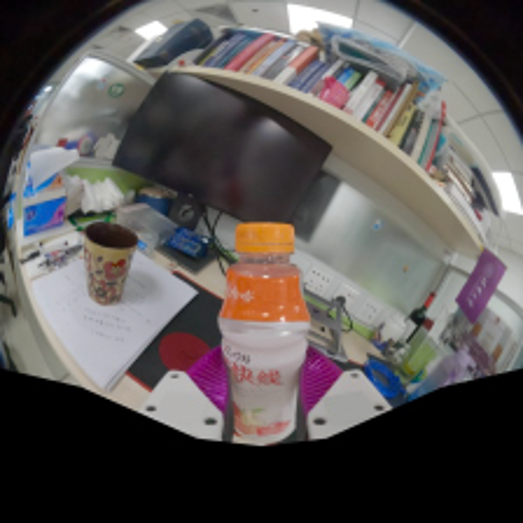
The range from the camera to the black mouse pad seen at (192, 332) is 315 mm.
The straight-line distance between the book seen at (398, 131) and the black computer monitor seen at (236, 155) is 433 mm.
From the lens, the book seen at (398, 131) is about 345 mm away.
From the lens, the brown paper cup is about 196 mm away.
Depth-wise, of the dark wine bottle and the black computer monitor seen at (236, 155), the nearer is the black computer monitor.
